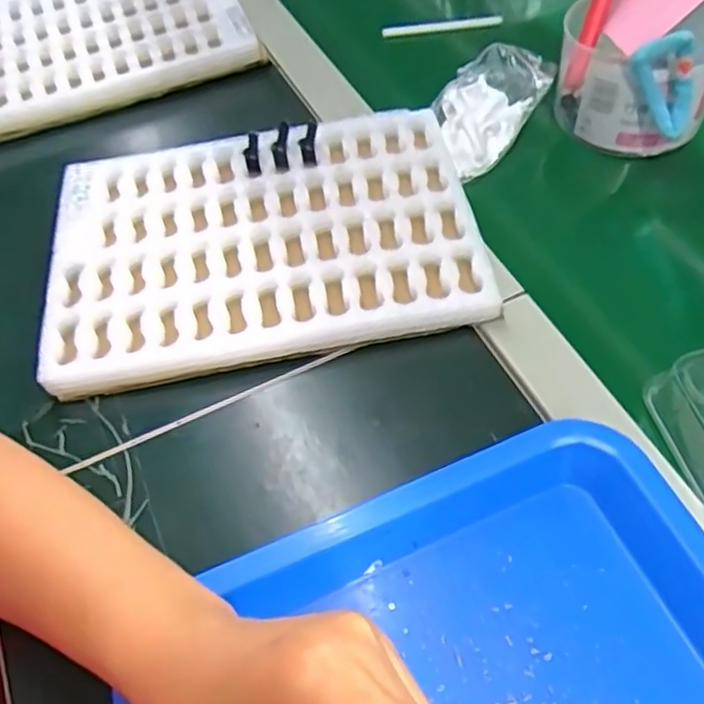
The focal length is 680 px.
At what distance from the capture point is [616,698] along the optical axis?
0.298m

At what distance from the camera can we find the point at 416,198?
0.448m

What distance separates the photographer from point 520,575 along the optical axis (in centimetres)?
33.0

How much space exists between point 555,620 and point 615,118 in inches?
13.54

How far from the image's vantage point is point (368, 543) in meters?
0.325

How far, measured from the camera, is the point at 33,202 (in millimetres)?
562

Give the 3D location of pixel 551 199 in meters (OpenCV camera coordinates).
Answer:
(0.166, -0.127, 0.568)

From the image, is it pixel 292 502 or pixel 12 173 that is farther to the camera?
pixel 12 173

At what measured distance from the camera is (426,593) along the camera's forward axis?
0.327 m

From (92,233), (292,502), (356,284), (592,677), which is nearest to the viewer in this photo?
(592,677)

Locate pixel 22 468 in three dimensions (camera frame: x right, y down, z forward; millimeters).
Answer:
(-157, 56, 324)

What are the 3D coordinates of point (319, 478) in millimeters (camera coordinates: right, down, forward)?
(-18, 68, 368)

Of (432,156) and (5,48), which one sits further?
(5,48)

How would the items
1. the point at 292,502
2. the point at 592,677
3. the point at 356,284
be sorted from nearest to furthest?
the point at 592,677
the point at 292,502
the point at 356,284

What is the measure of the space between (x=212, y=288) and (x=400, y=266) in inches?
4.61

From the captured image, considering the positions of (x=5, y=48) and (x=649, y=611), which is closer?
(x=649, y=611)

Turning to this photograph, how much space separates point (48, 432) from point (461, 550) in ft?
0.797

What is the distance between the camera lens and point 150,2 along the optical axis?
61.6cm

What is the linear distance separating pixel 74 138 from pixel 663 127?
1.497ft

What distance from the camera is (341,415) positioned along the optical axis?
0.389 meters

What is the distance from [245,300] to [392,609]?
195 millimetres

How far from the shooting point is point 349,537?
32.0cm

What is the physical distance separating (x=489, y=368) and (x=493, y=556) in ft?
0.397
